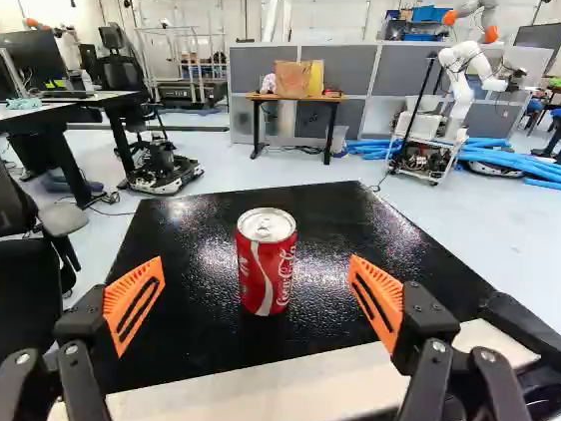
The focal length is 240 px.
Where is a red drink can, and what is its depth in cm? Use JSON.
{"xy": [268, 267], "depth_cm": 21.1}
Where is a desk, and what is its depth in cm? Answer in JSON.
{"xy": [57, 111], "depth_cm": 147.2}
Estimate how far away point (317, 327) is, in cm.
24.1
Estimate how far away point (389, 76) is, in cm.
266.9
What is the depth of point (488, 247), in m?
1.561
